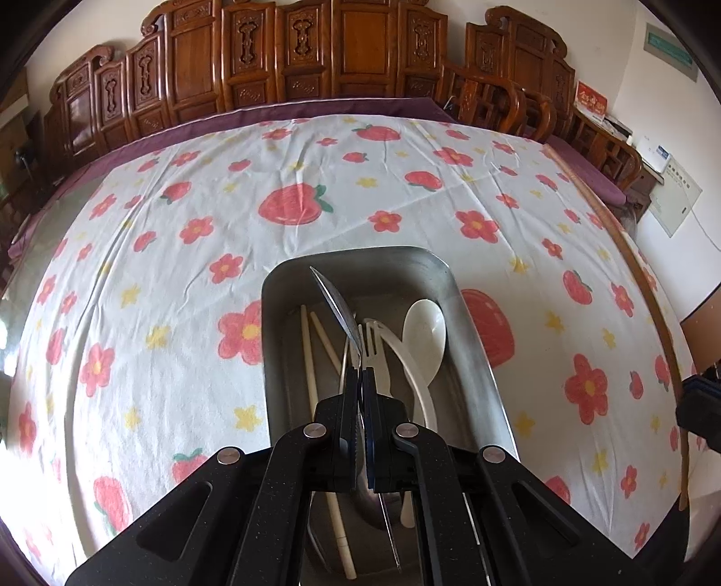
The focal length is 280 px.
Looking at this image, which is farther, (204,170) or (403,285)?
(204,170)

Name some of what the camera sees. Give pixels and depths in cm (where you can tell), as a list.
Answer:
- floral tablecloth (405,189): 31.7 cm
- white spoon (426,329): 19.2 cm
- steel tray (360,258): 18.6 cm
- metal spoon (335,302)
- white fork (374,342): 18.5 cm

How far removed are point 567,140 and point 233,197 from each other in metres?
1.643

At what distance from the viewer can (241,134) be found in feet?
1.336

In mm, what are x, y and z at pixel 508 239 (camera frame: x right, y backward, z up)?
(171, -282, 79)

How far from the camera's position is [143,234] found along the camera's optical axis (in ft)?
0.854

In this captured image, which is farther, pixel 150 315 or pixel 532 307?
pixel 532 307

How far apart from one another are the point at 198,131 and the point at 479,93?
957 mm

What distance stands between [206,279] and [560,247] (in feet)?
1.355

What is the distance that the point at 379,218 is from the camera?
0.924 feet

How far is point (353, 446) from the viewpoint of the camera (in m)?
0.077

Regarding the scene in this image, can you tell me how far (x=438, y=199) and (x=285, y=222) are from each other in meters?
0.184

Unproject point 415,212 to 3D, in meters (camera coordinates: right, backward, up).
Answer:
(0.062, -0.292, 0.105)

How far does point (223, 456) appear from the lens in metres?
0.065

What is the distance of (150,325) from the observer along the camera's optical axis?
0.650 ft

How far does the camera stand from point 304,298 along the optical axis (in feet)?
0.665

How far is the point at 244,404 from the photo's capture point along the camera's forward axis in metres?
0.173

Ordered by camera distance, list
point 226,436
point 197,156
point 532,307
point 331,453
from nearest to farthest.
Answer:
1. point 331,453
2. point 226,436
3. point 532,307
4. point 197,156
